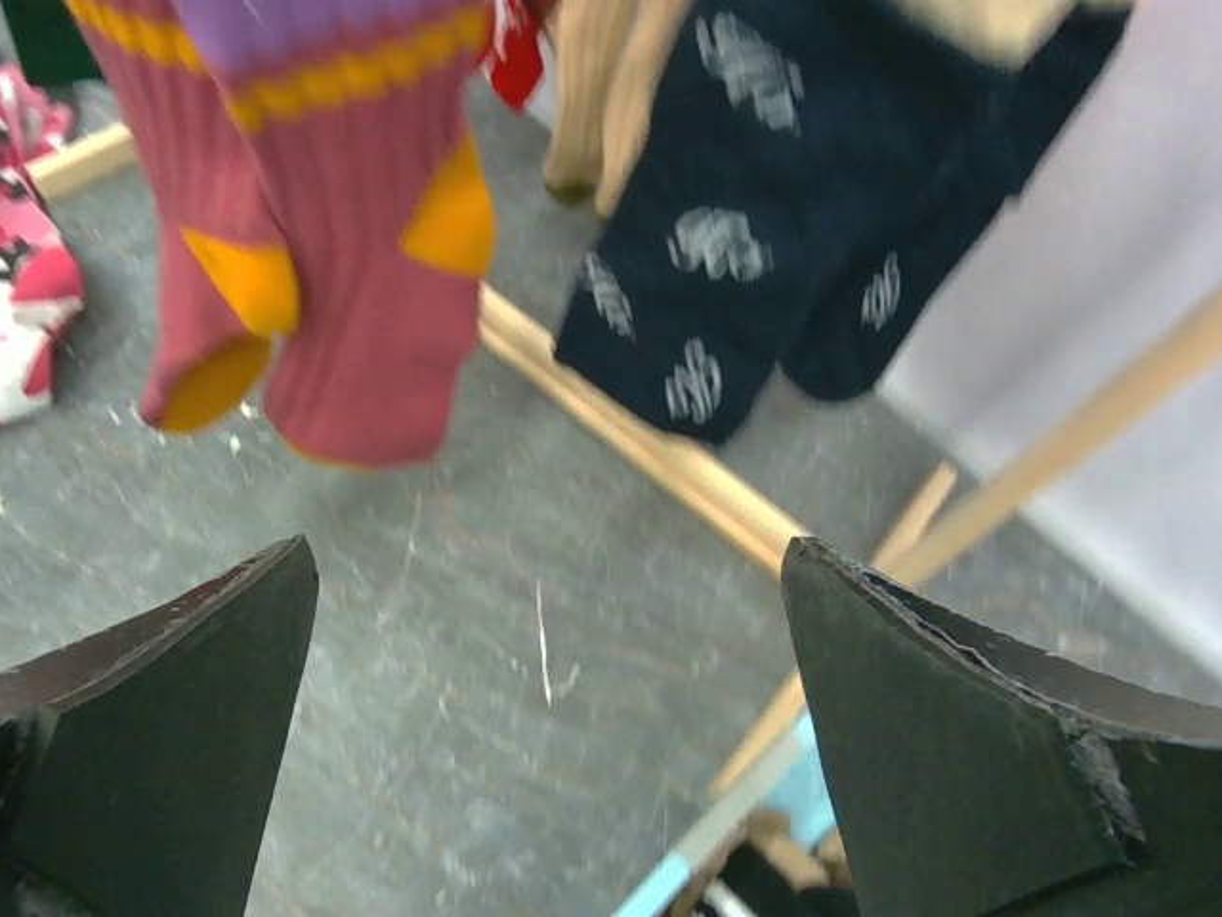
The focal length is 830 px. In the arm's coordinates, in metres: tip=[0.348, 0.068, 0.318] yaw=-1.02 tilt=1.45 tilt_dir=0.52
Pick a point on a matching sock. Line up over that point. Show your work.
Matching sock: pixel (226, 306)
Going straight down, the gripper lands at: (444, 823)
Offset right in the picture ≈ -0.095 m
Offset up in the picture ≈ 0.126 m
Picture right, in the arm's axes = (cos(yaw), sin(yaw)) = (cos(-1.02), sin(-1.02)) = (0.523, -0.852)
Picture up, in the arm's axes = (-sin(yaw), cos(yaw)) = (0.852, 0.523)
Move = offset right × picture right + offset up × picture up = -0.095 × (0.523, -0.852) + 0.126 × (0.852, 0.523) = (0.058, 0.147) m
Goal = tip + move = (0.348, 0.068) + (0.058, 0.147) = (0.406, 0.215) m
Distance to move = √(0.058² + 0.147²) = 0.158 m
Lined up already (within 0.02 m)? 0.158 ≥ 0.02, so no
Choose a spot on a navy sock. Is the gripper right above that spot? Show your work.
Navy sock: pixel (821, 104)
Going straight down, the gripper lands at: (444, 823)
Offset right in the picture ≈ 0.062 m
Offset up in the picture ≈ 0.113 m
Picture right, in the arm's axes = (cos(yaw), sin(yaw)) = (cos(-1.02), sin(-1.02)) = (0.523, -0.852)
Picture up, in the arm's axes = (-sin(yaw), cos(yaw)) = (0.852, 0.523)
Move = offset right × picture right + offset up × picture up = 0.062 × (0.523, -0.852) + 0.113 × (0.852, 0.523) = (0.129, 0.006) m
Goal = tip + move = (0.348, 0.068) + (0.129, 0.006) = (0.477, 0.074) m
Distance to move = √(0.129² + 0.006²) = 0.129 m
Lined up (within 0.02 m)? 0.129 ≥ 0.02, so no
